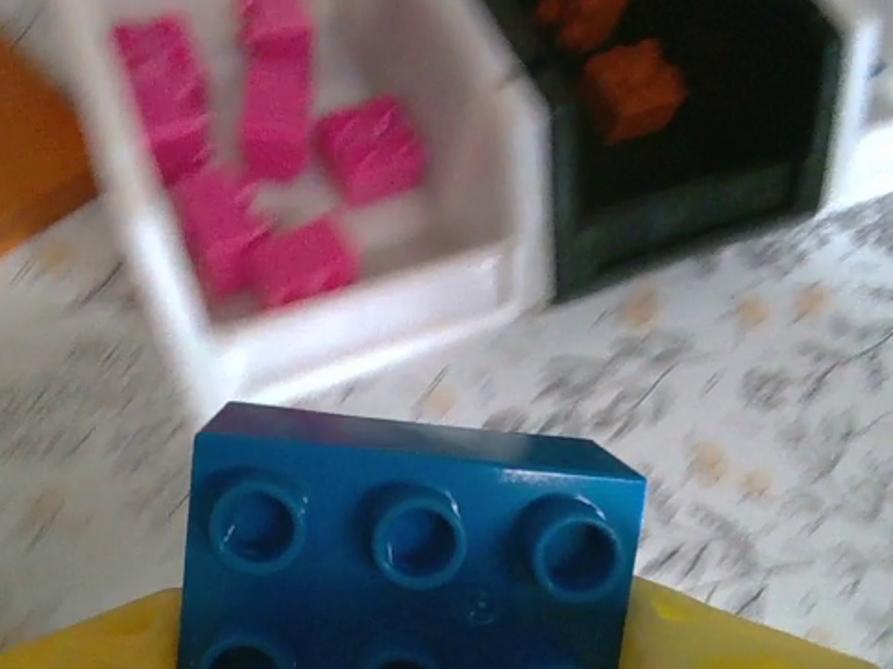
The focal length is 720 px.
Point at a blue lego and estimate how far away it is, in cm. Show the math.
Pixel: (398, 579)
Edges: (187, 557), (626, 601)
Span in pixels = √((626 - 187)² + (601 - 557)²) = 441 px
Physical span ≈ 4.8 cm
Depth = focal length × physical span / span in pixels = 720 × 4.8 / 441 = 7.8 cm
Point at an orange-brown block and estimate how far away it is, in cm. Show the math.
Pixel: (631, 89)
Edges: (619, 46), (648, 134)
Span in pixels = √((648 - 619)² + (134 - 46)²) = 93 px
Physical span ≈ 3.8 cm
Depth = focal length × physical span / span in pixels = 720 × 3.8 / 93 = 29.4 cm
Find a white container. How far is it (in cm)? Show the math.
Pixel: (479, 113)
Edges: (100, 176), (512, 57)
Span in pixels = √((512 - 100)² + (176 - 57)²) = 429 px
Physical span ≈ 12.4 cm
Depth = focal length × physical span / span in pixels = 720 × 12.4 / 429 = 20.8 cm
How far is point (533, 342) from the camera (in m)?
0.269
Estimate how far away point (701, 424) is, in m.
0.264
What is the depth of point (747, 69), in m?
0.273
